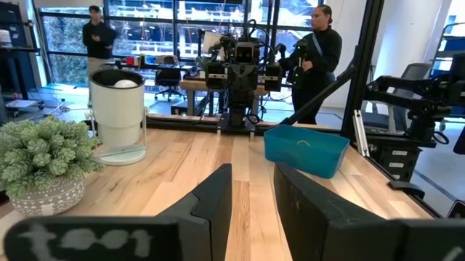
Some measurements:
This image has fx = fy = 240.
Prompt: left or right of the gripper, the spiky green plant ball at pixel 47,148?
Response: left

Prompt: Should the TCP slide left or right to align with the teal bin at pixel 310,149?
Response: right

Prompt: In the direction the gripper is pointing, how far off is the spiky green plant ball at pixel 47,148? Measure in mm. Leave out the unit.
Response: 197

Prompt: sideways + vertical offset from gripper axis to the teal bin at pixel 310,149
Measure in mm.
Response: 158 to the right, 158 down

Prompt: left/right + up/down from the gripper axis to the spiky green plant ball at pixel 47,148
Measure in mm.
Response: 268 to the left, 74 down

